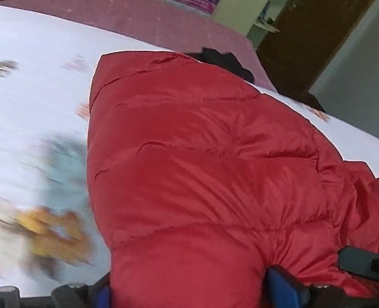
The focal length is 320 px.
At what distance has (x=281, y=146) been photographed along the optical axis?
7.19 inches

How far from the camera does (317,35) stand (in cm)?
290.5

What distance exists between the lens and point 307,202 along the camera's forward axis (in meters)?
0.164

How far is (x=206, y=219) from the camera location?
0.444 feet

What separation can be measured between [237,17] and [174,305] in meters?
2.544

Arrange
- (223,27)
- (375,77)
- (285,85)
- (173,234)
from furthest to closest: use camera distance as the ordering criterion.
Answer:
(285,85) > (375,77) > (223,27) > (173,234)

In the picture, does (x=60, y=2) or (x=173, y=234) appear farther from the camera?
(x=60, y=2)

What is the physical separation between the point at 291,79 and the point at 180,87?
332.7cm

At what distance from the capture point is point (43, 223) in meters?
0.241

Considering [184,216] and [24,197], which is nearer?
[184,216]

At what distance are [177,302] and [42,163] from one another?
22.9 centimetres

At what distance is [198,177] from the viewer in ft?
0.472

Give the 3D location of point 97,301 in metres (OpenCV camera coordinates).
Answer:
(-0.035, 0.054, 0.106)

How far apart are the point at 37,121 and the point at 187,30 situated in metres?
1.419

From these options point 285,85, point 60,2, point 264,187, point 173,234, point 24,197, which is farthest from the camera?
point 285,85

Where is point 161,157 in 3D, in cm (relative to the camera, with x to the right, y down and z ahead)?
(-1.3, 0.2, 14.8)

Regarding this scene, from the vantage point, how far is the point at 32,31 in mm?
463

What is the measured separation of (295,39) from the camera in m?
2.929

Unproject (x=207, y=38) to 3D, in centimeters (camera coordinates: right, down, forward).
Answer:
(9.2, -63.1, 163.9)

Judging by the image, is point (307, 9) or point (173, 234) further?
point (307, 9)

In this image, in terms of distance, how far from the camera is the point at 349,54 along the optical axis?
2.994 metres

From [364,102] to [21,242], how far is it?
10.157 ft

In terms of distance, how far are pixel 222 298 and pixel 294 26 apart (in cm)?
318.2
